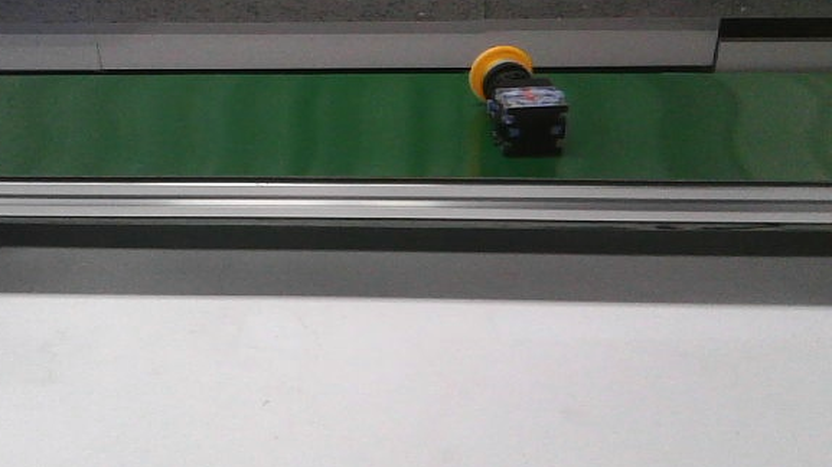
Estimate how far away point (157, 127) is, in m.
0.415
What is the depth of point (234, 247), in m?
0.423
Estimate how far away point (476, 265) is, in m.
0.401
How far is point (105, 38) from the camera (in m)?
0.696
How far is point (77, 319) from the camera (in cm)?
36.7
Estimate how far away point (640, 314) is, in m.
0.361
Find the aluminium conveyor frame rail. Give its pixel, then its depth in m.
(49, 199), 0.374 m
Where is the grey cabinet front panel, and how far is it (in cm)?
(548, 49), 68.0 cm
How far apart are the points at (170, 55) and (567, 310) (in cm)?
47.7
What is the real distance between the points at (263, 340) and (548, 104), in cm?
18.8
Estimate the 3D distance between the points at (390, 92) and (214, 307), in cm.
17.5
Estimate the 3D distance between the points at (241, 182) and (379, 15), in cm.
34.2
